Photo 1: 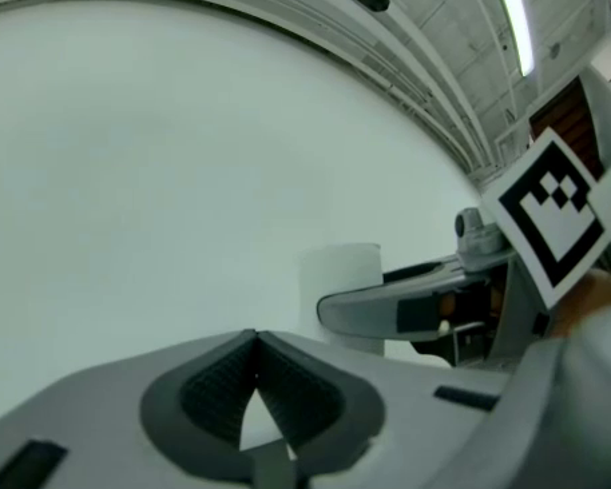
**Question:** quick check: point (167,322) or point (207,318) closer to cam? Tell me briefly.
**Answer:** Point (167,322), I think.

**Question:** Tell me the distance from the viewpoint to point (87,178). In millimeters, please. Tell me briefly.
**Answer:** Point (87,178) sits about 133mm away.

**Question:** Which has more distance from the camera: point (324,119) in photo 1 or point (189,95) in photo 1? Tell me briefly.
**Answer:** Point (324,119) in photo 1 is deeper.

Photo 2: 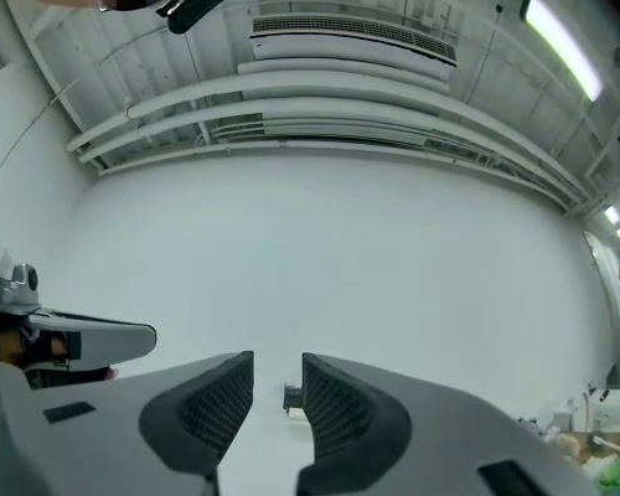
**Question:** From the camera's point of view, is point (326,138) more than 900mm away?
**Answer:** Yes

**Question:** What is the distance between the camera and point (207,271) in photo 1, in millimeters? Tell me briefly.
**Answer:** 189mm, roughly.

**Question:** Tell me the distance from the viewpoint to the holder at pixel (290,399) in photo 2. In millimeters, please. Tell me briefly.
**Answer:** Close to 511mm.

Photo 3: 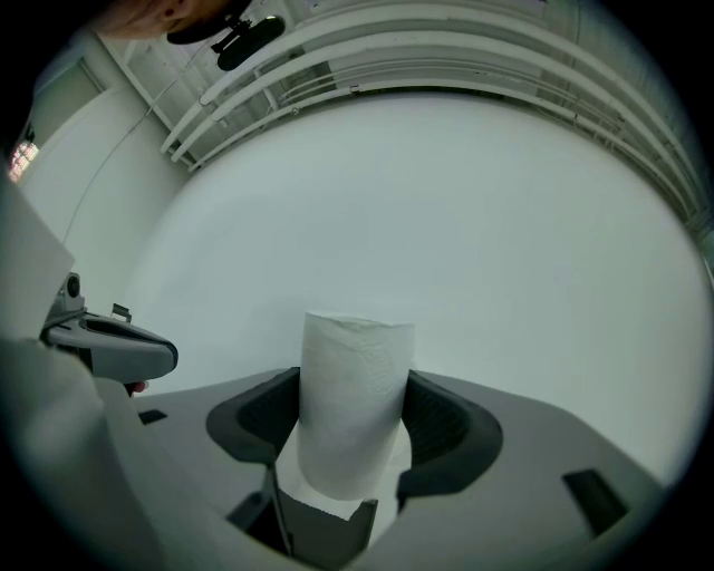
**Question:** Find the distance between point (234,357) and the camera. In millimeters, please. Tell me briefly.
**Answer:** 191mm, roughly.

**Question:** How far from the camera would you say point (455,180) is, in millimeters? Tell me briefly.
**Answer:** 243mm from the camera.

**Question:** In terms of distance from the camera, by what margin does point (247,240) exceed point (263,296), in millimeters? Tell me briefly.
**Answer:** 56mm farther.

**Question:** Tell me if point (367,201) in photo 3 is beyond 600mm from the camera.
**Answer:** No

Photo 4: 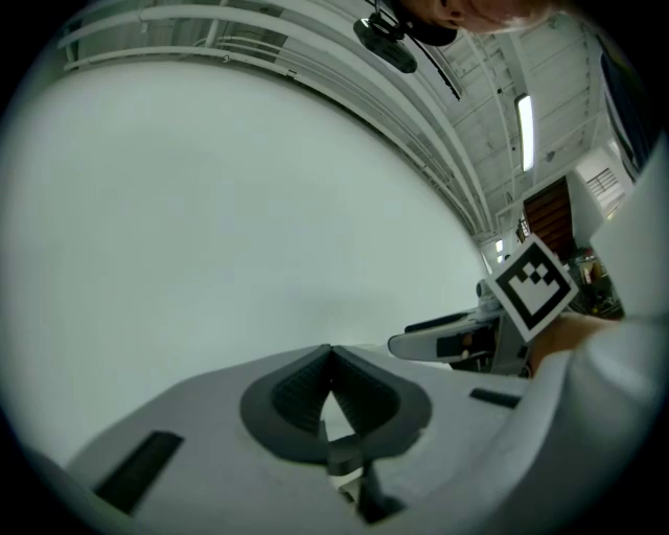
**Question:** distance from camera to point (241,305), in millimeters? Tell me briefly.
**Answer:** 173mm or so.

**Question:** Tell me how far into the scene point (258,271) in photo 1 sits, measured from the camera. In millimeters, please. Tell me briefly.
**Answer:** Close to 224mm.

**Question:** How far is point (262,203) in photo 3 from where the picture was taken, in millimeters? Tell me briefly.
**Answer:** Close to 317mm.

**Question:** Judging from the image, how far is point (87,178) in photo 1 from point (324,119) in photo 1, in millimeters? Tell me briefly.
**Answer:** Approximately 535mm.

